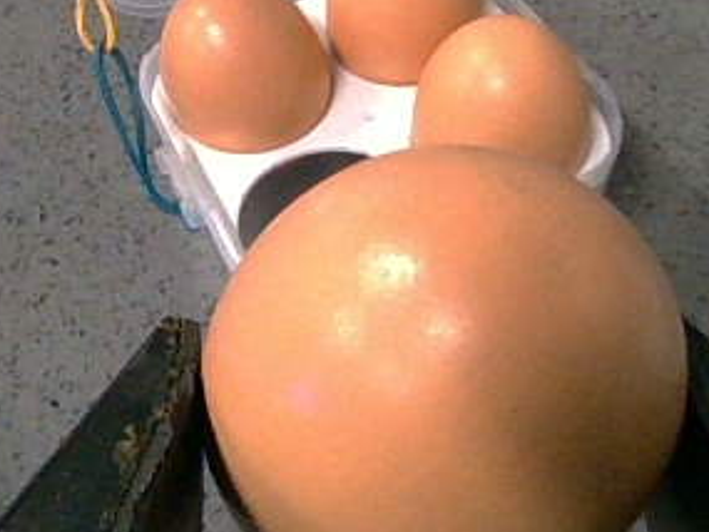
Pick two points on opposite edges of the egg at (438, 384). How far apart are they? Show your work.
Real span ≈ 4.0 cm
Edge pixels: (209, 421), (683, 345)
Span in pixels = √((683 - 209)² + (421 - 345)²) = 480 px
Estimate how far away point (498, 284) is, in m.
0.077
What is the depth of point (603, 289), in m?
0.079
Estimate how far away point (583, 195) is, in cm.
8.7
